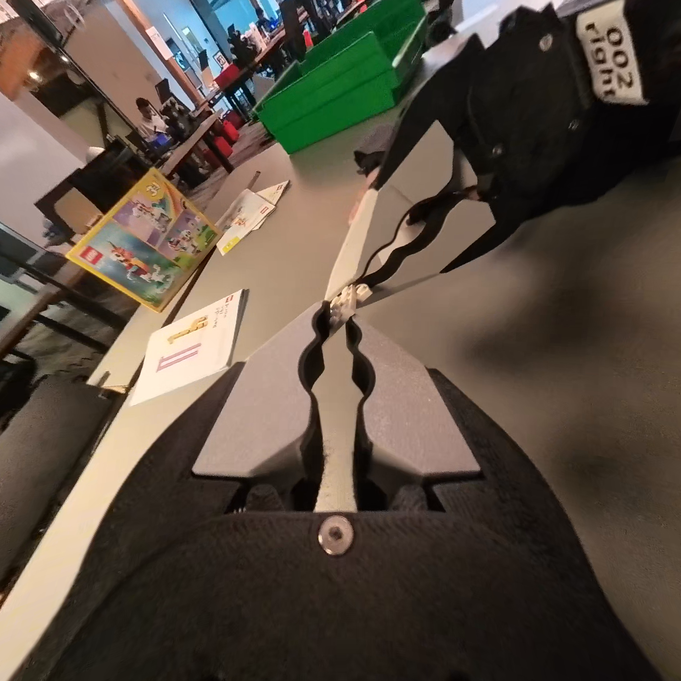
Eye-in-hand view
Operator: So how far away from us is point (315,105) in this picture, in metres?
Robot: 0.522 metres
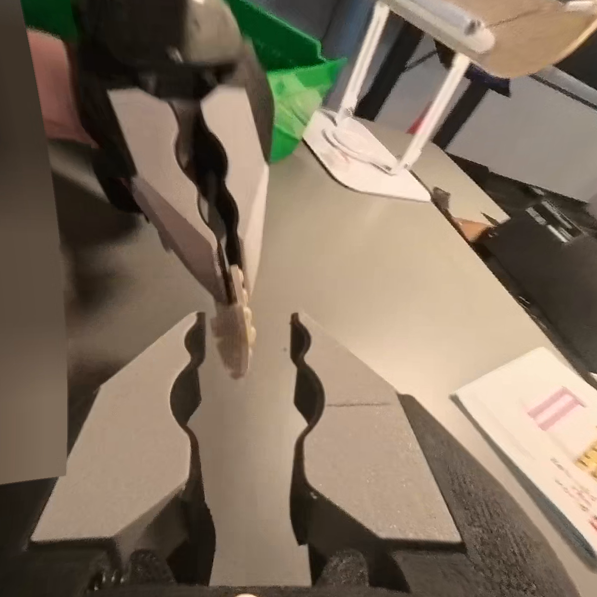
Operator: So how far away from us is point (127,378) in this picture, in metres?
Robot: 0.093 metres
